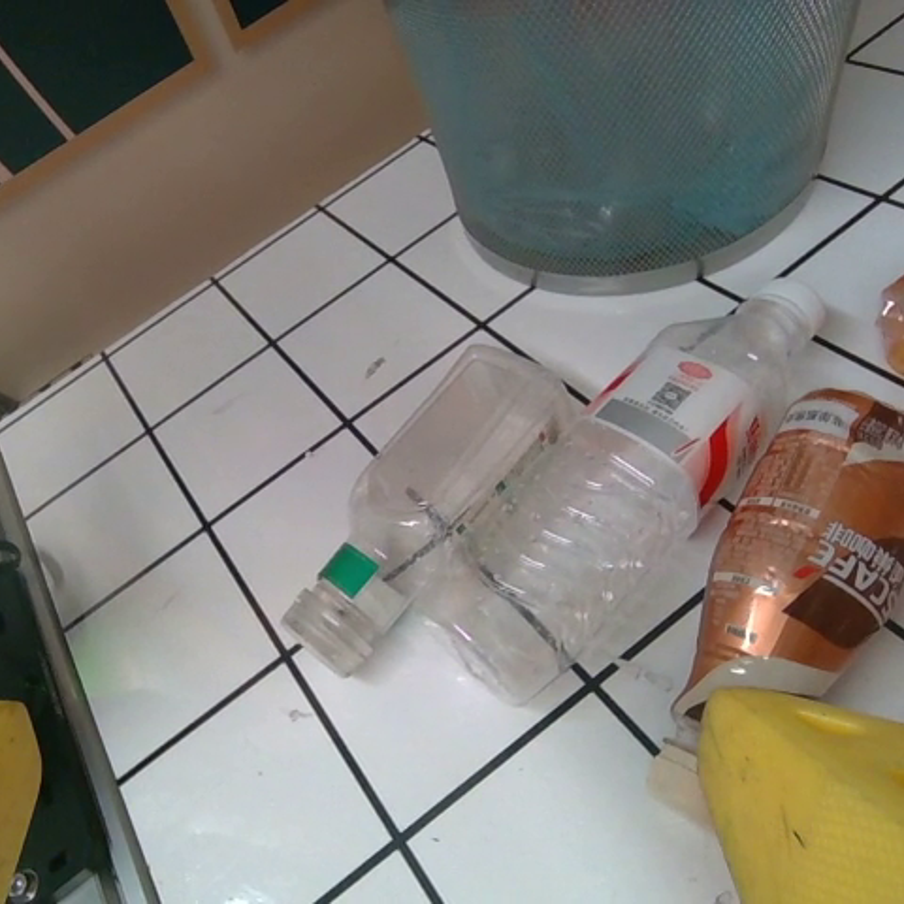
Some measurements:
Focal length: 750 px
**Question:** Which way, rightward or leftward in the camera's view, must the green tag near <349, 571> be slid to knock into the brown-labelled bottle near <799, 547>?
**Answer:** rightward

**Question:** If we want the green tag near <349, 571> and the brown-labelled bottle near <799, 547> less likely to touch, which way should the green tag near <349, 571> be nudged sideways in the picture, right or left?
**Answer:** left

